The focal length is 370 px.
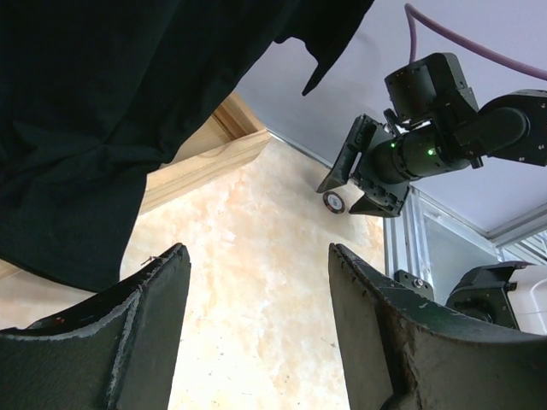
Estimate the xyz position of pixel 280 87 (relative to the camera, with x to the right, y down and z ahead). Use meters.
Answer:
(0.011, -0.188, 0.593)

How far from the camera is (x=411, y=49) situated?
53.5 centimetres

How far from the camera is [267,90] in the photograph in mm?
595

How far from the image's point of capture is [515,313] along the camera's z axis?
376mm

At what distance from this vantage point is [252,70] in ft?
1.89

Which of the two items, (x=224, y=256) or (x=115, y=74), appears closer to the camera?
(x=115, y=74)

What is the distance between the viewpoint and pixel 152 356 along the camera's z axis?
0.10 meters

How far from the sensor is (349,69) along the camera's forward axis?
1.881 feet

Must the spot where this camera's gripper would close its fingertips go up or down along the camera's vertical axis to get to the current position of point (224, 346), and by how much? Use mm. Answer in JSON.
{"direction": "down", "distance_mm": 119}

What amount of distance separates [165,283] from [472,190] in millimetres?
724

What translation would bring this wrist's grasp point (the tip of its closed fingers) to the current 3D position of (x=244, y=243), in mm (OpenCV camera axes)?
(-28, 26, 288)

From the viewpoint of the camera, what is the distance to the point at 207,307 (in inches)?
14.50

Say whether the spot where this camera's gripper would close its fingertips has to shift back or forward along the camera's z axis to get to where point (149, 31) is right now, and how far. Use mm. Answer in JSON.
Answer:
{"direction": "forward", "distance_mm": 138}

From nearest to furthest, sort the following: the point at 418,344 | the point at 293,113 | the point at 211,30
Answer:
the point at 418,344 → the point at 211,30 → the point at 293,113

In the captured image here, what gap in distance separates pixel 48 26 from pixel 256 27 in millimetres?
170

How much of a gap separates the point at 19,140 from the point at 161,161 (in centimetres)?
12.6

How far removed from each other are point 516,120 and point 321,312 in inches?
10.98

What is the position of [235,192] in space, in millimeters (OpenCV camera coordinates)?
(-49, -16, 471)

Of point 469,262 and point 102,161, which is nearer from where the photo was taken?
point 102,161

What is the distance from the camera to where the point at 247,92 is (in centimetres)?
59.7

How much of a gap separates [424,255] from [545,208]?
286mm

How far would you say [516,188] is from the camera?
2.261ft

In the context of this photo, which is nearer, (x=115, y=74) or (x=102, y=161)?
(x=115, y=74)

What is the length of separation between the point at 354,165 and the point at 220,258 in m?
0.22

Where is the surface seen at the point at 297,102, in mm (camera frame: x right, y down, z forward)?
(39, -170, 612)

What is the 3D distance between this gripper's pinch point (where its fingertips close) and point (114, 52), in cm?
23.5

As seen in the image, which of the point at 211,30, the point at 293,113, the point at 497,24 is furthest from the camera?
the point at 293,113
